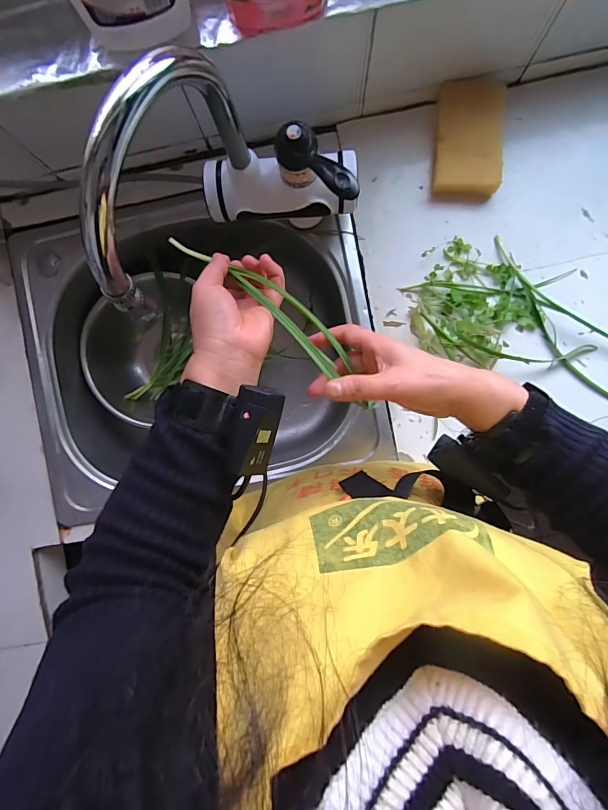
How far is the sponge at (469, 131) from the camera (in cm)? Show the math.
Edges: (473, 77), (467, 199)
Actual span ≈ 15.3 cm
Apparent span = √((473 - 467)² + (199 - 77)²) = 122 px
Focal length ≈ 400 px
Distance from the camera = focal length × actual span / apparent span = 400 × 15.3 / 122 = 50.2 cm
